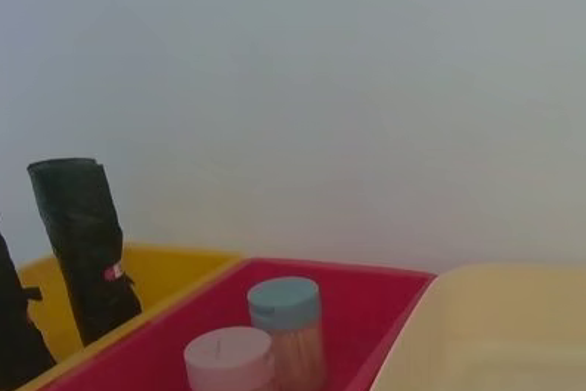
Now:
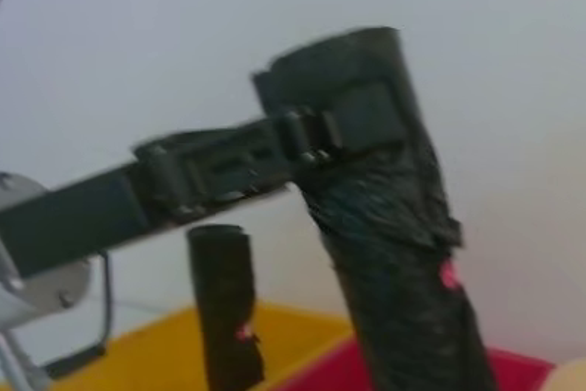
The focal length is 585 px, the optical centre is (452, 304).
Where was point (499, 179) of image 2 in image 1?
[369, 95]
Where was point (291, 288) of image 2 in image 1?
[167, 227]
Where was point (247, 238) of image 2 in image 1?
[101, 169]
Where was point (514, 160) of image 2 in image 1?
[381, 74]
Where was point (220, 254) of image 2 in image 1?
[74, 189]
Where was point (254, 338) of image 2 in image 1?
[124, 275]
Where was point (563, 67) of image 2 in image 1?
out of view
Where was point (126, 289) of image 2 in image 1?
out of view
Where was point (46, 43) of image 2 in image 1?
out of view
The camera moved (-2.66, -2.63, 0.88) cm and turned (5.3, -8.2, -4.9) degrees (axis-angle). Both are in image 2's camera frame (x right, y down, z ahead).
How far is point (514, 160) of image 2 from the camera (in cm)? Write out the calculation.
Match in image 1: (381, 74)
Lens distortion: small
Without the rotation = (381, 74) rotated by (-5.3, 8.2, 4.9) degrees = (483, 134)
Shift in x = 483 - 514 = -31 px
Pixels from centre = 483 - 452 = 31 px
Depth = (focal length · move right - pixels from centre · move ahead) / shift = (585 · (-2.66) - 31 · 0.88) / (-31) = (-1556.1 - 27.28) / (-31) = -1583.38 / (-31) = 51.1 cm
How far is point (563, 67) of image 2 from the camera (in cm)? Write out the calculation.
Match in image 1: out of view, so can't triangulate
Depth by eye ≈ 46.7 cm
